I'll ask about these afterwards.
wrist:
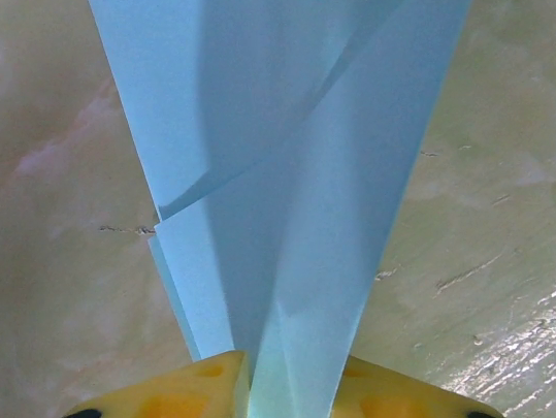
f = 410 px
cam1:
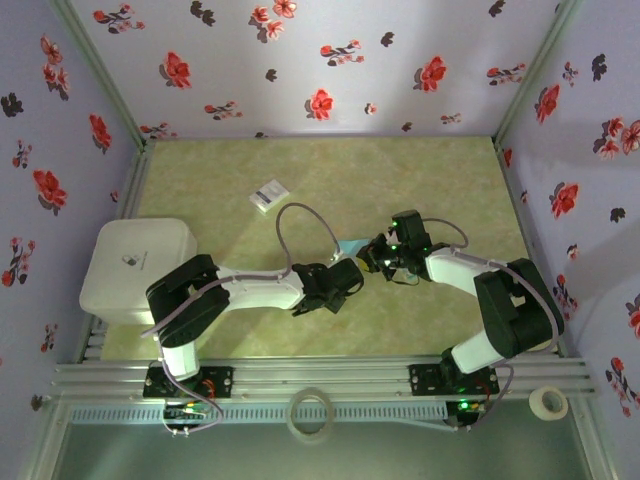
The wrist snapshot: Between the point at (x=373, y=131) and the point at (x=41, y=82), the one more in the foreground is the point at (x=373, y=131).
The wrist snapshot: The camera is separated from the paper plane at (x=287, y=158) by 10.3cm.
